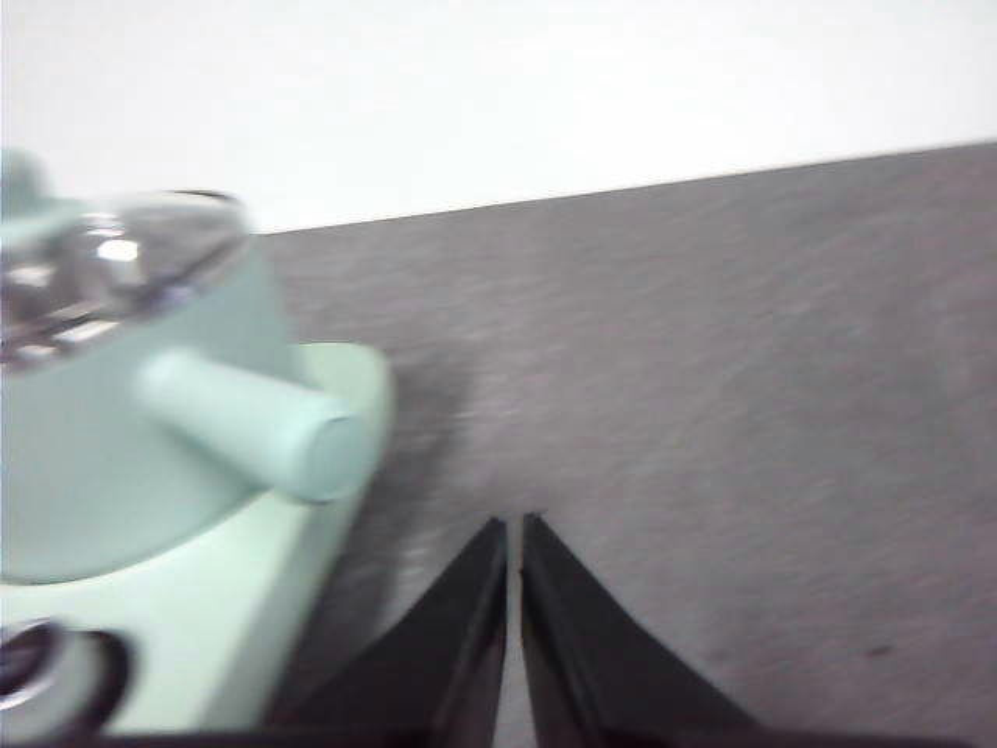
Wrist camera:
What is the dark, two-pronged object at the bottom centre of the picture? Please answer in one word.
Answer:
Gripper
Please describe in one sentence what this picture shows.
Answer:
The picture shows a mint-green object with a clear top and a protruding cylindrical part on the left of a grey surface, with dark gripper fingers at the bottom and a white background.
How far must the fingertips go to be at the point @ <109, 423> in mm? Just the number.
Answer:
170
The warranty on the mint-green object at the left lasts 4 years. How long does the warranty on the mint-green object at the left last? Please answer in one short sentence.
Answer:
The warranty lasts 4 years.
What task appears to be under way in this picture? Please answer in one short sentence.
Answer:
The specific task is not clear from this picture.
